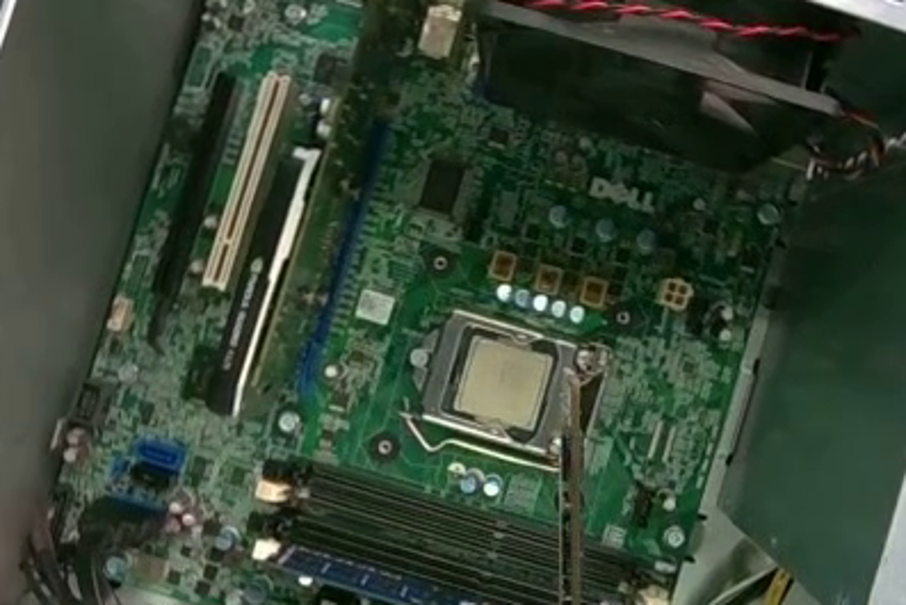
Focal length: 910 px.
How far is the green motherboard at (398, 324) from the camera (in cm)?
35.8
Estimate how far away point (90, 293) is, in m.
0.339
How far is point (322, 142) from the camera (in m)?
0.288
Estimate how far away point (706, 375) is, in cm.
35.7
